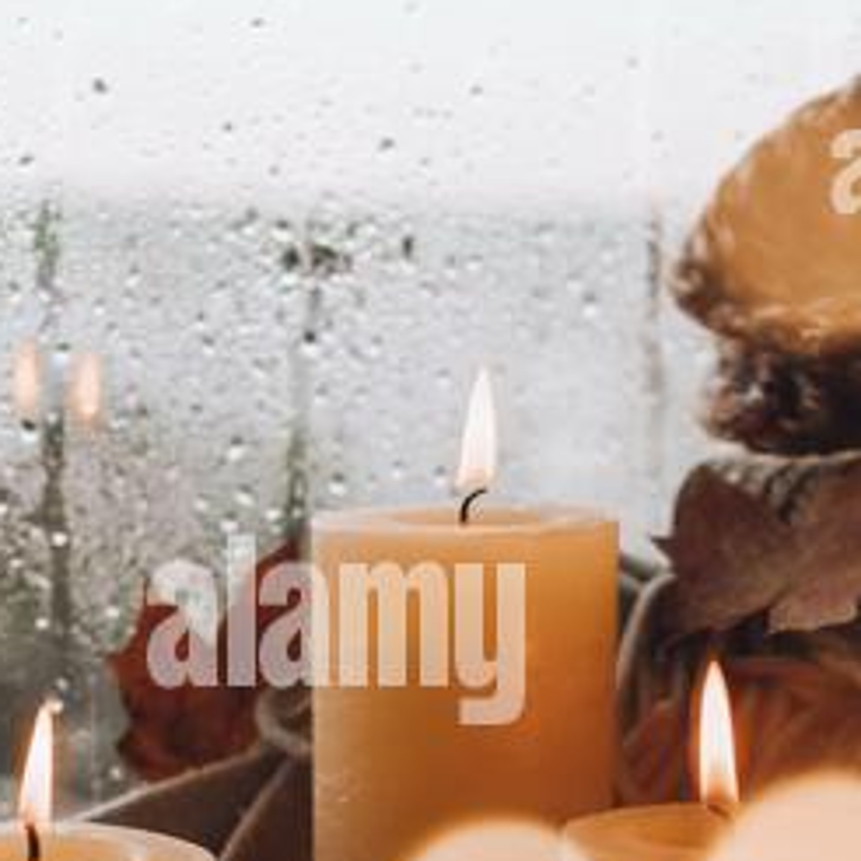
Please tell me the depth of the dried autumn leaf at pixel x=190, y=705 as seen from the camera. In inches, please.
about 40.7 in
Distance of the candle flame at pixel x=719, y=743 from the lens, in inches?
about 31.3 in
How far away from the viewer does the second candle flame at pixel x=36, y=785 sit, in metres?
about 0.767 m
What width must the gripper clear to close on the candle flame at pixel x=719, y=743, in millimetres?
about 7 mm
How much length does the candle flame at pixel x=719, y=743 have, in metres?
about 0.030 m
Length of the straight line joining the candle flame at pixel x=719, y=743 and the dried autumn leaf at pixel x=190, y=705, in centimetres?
about 26.7 cm
